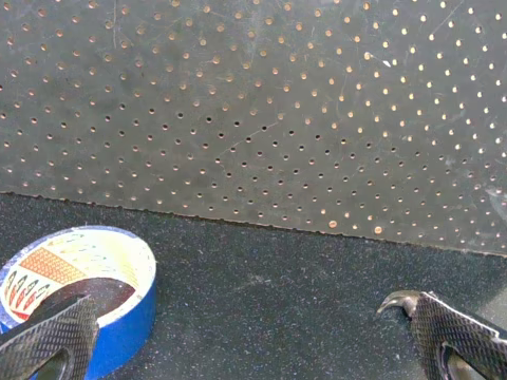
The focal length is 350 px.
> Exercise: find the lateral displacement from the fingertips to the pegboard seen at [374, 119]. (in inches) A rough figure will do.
Right: 4 in
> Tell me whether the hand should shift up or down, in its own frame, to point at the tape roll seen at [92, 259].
Down
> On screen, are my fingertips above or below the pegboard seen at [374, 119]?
Below
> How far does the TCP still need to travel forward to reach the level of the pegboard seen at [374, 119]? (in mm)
Roughly 249 mm
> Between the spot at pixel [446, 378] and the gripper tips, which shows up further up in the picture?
The gripper tips
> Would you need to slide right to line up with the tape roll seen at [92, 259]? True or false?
False
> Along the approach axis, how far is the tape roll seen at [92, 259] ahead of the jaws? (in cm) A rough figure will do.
Roughly 13 cm
